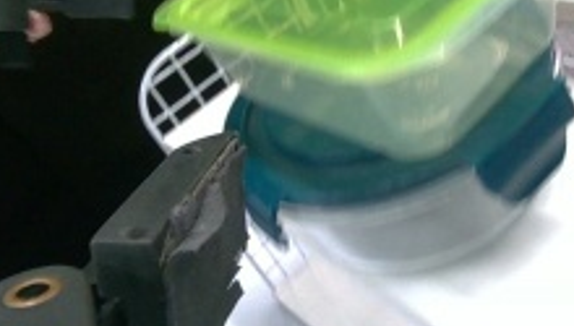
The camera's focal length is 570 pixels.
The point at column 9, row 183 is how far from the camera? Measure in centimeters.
129.4

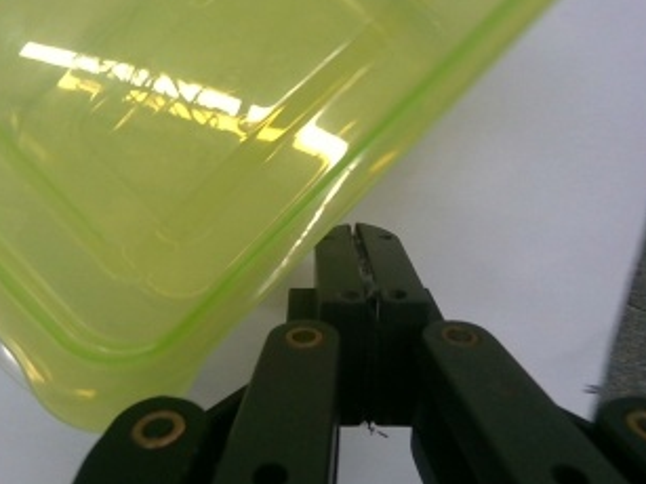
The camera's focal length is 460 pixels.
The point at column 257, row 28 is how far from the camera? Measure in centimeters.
14.3

